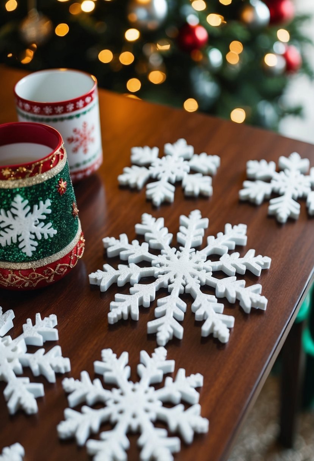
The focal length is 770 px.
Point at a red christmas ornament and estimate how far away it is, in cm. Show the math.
Position in the image: (192, 37)
Edge pixels: (177, 40), (207, 33)
Size in pixels = √((207 - 177)² + (40 - 33)²) = 31 px
True size ≈ 5.7 cm
Depth = focal length × true size / size in pixels = 770 × 5.7 / 31 = 141.6 cm
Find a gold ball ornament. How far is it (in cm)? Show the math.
Position in the image: (35, 28)
Edge pixels: (32, 43), (38, 12)
Size in pixels = √((38 - 32)² + (43 - 12)²) = 32 px
True size ≈ 5.5 cm
Depth = focal length × true size / size in pixels = 770 × 5.5 / 32 = 132.3 cm
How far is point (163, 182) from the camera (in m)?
1.00
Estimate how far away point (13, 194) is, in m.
0.80
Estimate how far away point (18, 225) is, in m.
0.81
